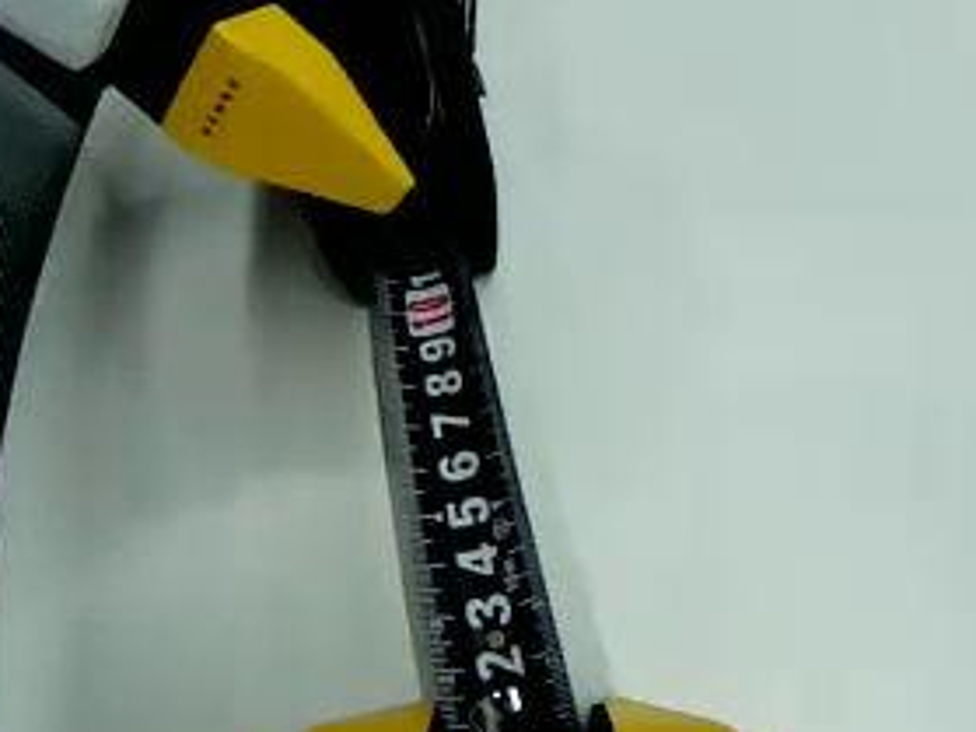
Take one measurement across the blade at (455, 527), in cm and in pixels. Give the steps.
Real span: about 2.3 cm
Edge pixels: (404, 538), (527, 512)
Span in pixels = sqrt((527 - 404)^2 + (538 - 512)^2) = 126 px
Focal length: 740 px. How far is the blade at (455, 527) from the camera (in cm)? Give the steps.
Depth = focal length * real span / span in pixels = 740 * 2.3 / 126 = 13.5 cm
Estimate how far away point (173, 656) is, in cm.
13.9
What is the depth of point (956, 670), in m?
0.120
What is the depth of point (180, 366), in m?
0.183
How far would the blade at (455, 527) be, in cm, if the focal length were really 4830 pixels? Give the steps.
Depth = focal length * real span / span in pixels = 4830 * 2.3 / 126 = 88.2 cm
